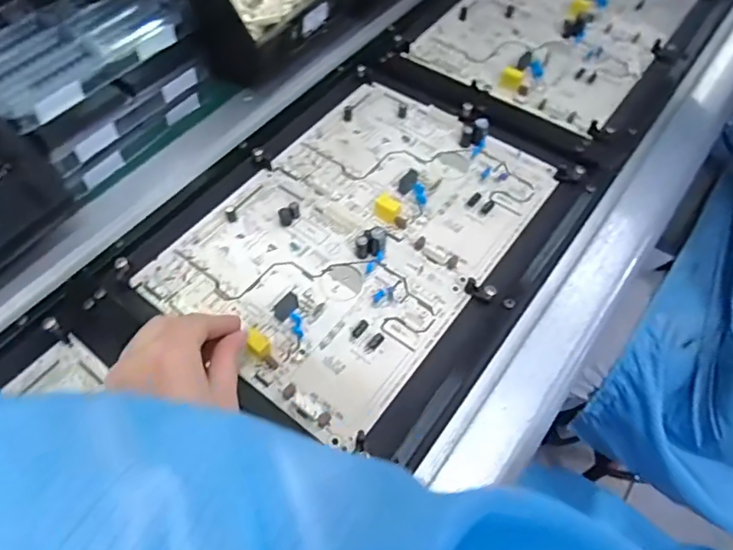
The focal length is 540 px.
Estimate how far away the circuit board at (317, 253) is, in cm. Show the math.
Edge pixels: (452, 113), (243, 378)
Actual size ≈ 25.6 cm
Size in pixels = √((452 - 243)² + (378 - 113)²) = 337 px
Distance from the camera = focal length × actual size / size in pixels = 540 × 25.6 / 337 = 41.0 cm
